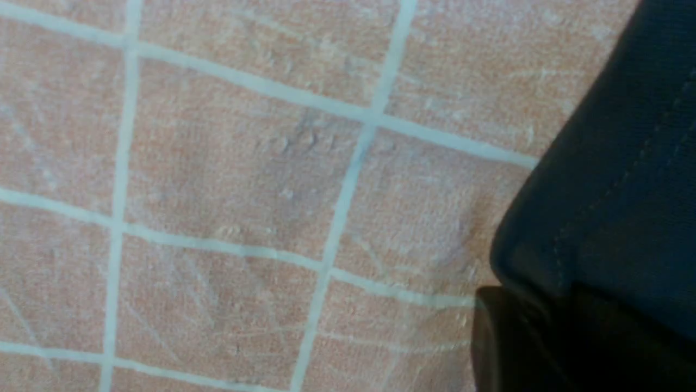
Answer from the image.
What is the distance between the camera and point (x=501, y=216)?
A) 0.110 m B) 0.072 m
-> A
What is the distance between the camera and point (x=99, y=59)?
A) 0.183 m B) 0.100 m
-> B
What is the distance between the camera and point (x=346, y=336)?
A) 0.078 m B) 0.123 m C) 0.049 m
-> B
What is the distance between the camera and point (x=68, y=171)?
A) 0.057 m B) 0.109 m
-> B
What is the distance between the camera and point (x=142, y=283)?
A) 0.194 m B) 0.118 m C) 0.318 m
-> B
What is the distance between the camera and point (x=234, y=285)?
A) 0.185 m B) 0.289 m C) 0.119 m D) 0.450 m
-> C
